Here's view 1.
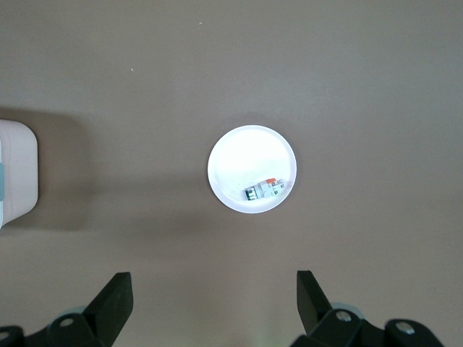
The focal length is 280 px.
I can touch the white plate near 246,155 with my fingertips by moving 4.2 cm to the right, 5.0 cm up and 43.2 cm forward.
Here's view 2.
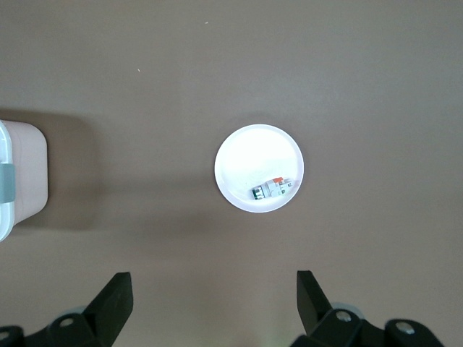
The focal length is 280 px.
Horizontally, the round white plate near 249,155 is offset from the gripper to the right.
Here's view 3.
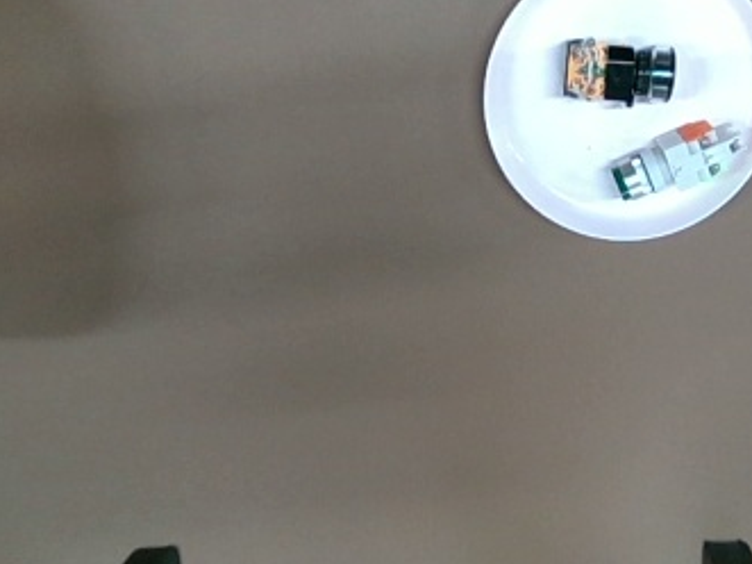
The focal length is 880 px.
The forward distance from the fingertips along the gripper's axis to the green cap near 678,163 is 39.6 cm.
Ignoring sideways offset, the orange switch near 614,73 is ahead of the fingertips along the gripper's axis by 38.1 cm.
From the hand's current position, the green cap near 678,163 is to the right.
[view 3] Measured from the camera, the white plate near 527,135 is 56.7 cm away.
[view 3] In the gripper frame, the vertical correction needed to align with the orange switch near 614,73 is 11.6 cm up.
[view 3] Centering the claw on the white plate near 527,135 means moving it 3.2 cm to the right and 8.0 cm up.
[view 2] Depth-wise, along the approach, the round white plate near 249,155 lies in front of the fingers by 43.1 cm.
